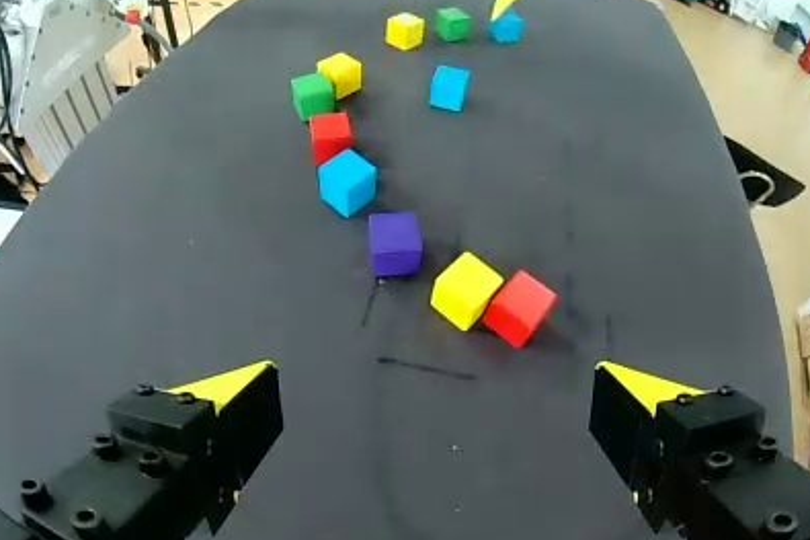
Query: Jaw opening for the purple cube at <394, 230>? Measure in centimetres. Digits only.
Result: 3.2
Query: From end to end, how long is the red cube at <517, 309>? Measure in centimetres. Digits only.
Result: 4.1
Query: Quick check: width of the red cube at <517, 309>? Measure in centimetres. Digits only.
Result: 2.9
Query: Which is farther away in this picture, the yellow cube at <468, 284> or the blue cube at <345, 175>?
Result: blue cube
